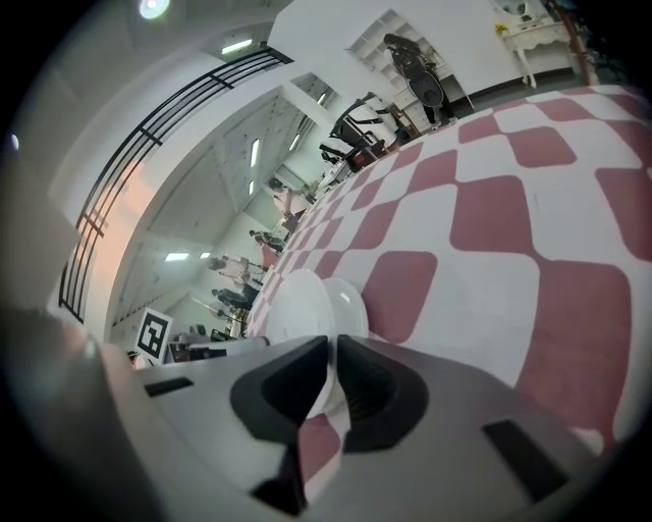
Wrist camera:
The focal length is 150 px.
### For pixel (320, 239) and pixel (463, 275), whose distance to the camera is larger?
Pixel (320, 239).

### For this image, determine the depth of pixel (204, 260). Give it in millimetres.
4160 mm.

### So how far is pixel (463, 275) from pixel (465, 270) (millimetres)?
4 mm.

